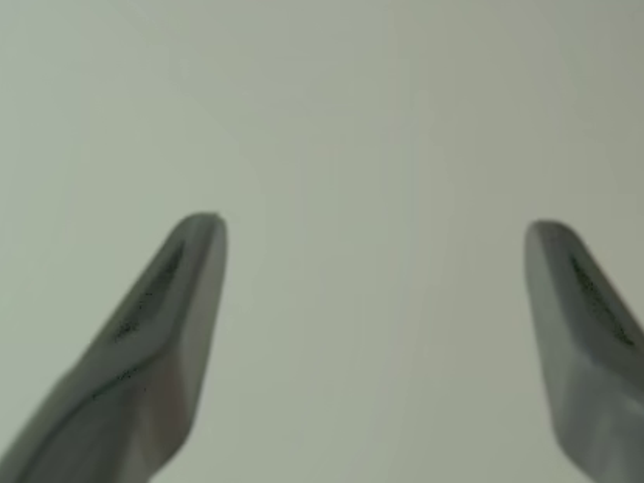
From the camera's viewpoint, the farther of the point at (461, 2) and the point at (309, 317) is the point at (309, 317).
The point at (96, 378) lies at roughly 0.08 metres from the camera.
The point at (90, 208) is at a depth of 0.71 metres.
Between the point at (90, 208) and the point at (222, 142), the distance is 0.14 metres.
